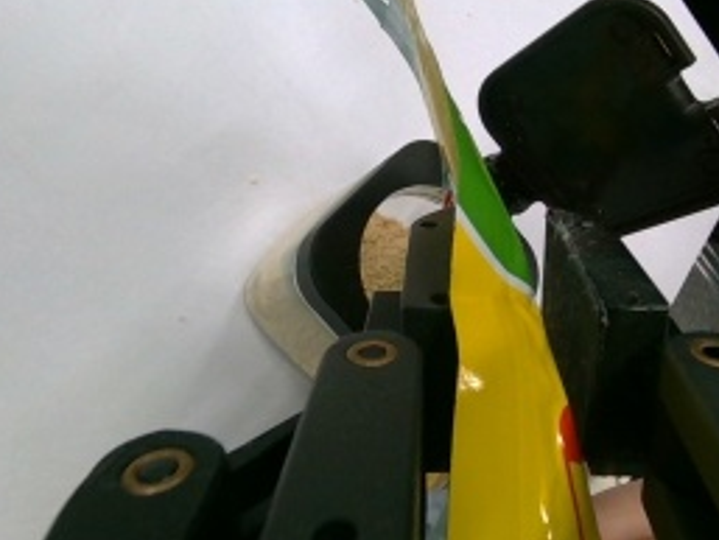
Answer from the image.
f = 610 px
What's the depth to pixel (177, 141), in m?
0.258 m

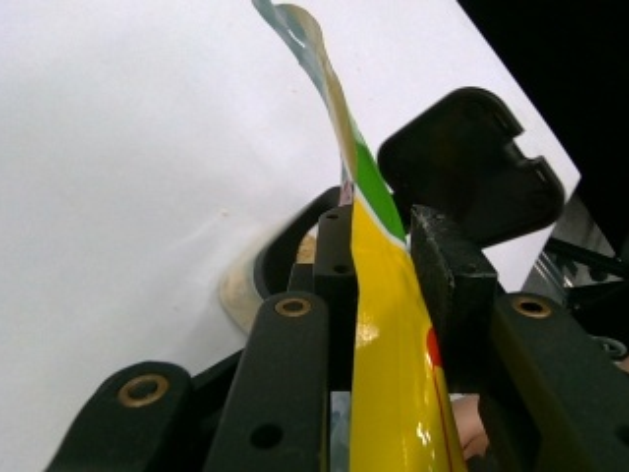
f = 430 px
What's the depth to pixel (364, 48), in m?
0.360 m

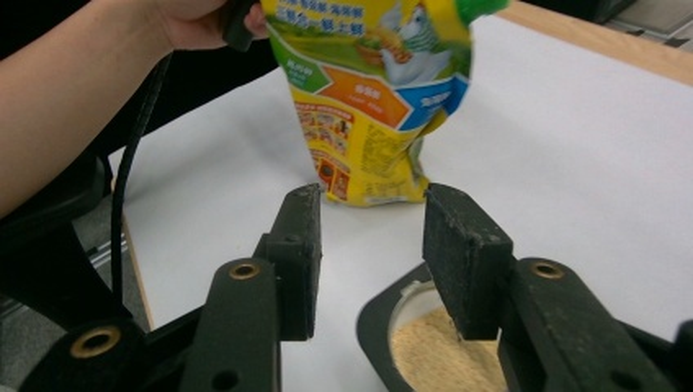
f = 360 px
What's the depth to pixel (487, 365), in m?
0.214 m

